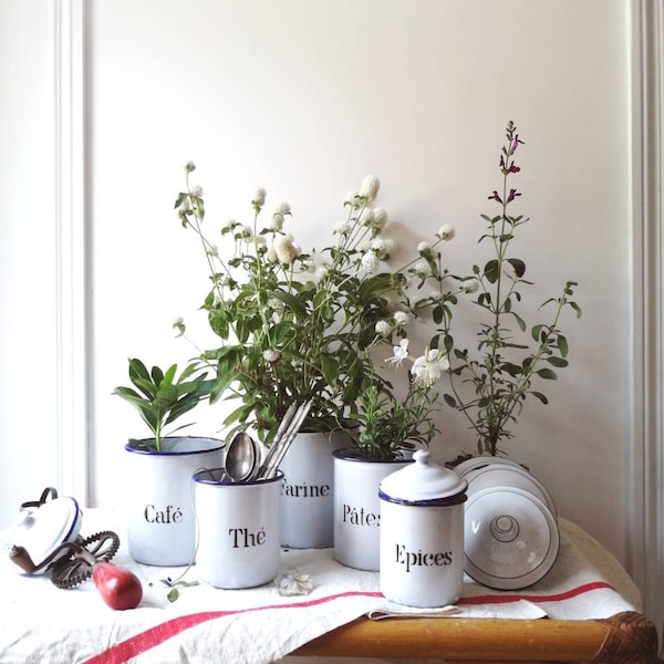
The silver spoon at column 241, row 457 is less than 0.5 metres from camera, true? Reply YES or NO. Answer: NO
need distance the leafy sprig at column 495, row 331 to the small enamel pot lid at column 508, row 538
Roughly is fine. Answer: 0.3 metres
How far apart, point to point, are the surface at column 631, row 469 and the silver spoon at column 241, row 457? Roughly is fine. Answer: 0.6 metres
Compute the norm of the vector from the surface at column 631, row 339 to the surface at column 155, row 2. Roughly is fine. Answer: 0.9 metres
